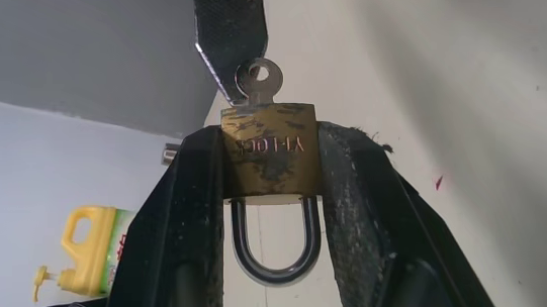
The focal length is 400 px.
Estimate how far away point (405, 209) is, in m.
0.065
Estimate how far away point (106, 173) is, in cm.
82.3
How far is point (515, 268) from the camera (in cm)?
14.7
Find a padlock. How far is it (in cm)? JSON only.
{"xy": [269, 135], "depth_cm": 9.5}
